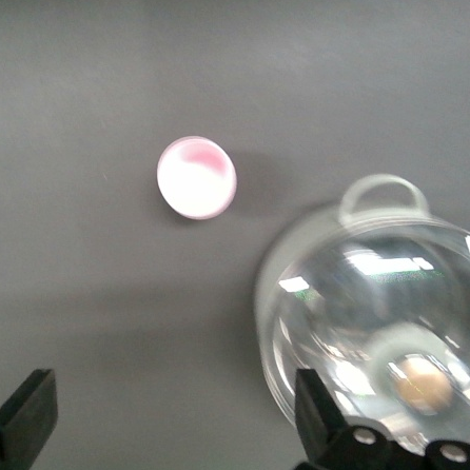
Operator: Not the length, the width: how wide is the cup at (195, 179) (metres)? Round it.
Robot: 0.08
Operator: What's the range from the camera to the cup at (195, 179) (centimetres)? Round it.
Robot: 46
